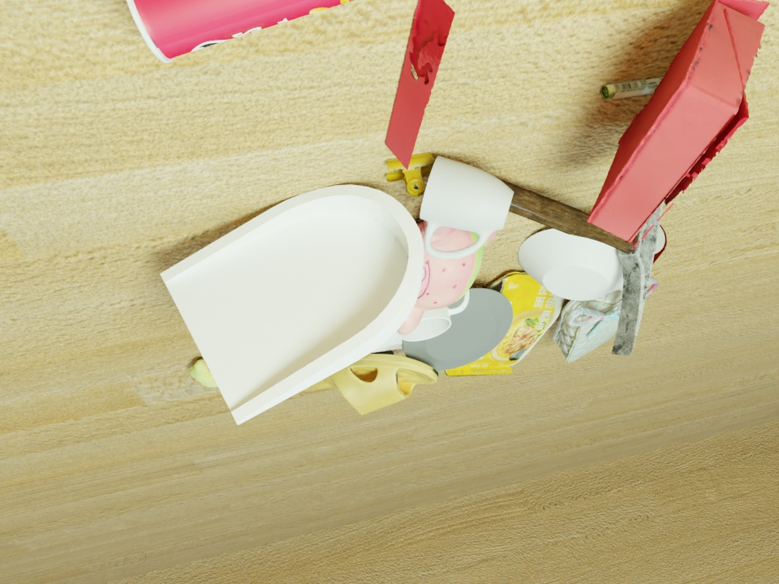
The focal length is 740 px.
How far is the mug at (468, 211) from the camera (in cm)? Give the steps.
Endpoints: (470, 165), (440, 259)
Real span: about 10.8 cm
Span in the image = sqrt((470 - 440)^2 + (259 - 165)^2) = 99 px
Depth = focal length * real span / span in the image = 740 * 10.8 / 99 = 80.7 cm
